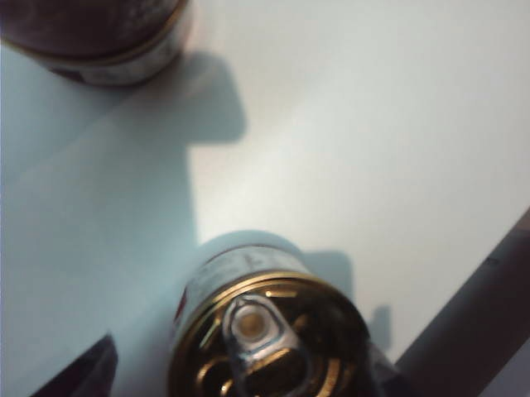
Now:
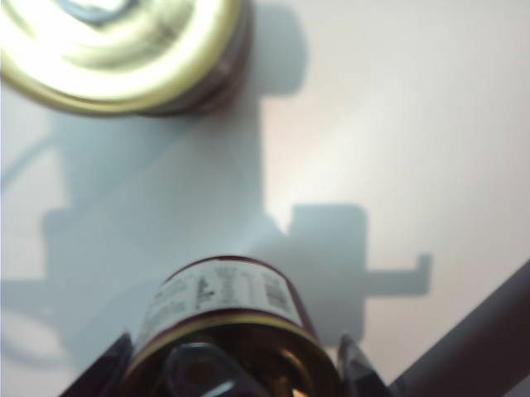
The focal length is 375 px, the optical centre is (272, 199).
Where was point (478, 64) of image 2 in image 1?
[431, 51]
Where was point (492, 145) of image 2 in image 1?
[448, 135]
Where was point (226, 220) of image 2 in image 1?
[168, 218]
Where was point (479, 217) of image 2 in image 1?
[440, 210]
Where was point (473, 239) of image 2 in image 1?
[436, 234]
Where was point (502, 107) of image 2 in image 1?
[456, 96]
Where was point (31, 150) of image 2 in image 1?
out of view
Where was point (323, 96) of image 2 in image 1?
[277, 75]
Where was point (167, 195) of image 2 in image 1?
[93, 188]
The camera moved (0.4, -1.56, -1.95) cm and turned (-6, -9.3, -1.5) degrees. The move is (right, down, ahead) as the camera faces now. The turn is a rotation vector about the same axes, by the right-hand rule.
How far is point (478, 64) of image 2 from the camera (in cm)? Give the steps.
Match in image 1: (431, 51)
Lens distortion: small
Corrected for the turn = (431, 51) rotated by (6, 9.3, 1.5) degrees = (525, -7)
Parallax in y = -7 - 64 = -71 px
Pixels from centre = -7 - 199 = -206 px
Depth = (focal length · move down - pixels from centre · move ahead) / parallax = (375 · (-1.56) - (-206) · (-1.95)) / (-71) = (-585 - 401.7) / (-71) = -986.7 / (-71) = 13.9 cm
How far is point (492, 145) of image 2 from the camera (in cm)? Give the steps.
Match in image 1: (448, 135)
Lens distortion: small
Corrected for the turn = (448, 135) rotated by (6, 9.3, 1.5) degrees = (537, 91)
Parallax in y = 91 - 145 = -54 px
Pixels from centre = 91 - 199 = -108 px
Depth = (focal length · move down - pixels from centre · move ahead) / parallax = (375 · (-1.56) - (-108) · (-1.95)) / (-54) = (-585 - 210.6) / (-54) = -795.6 / (-54) = 14.7 cm
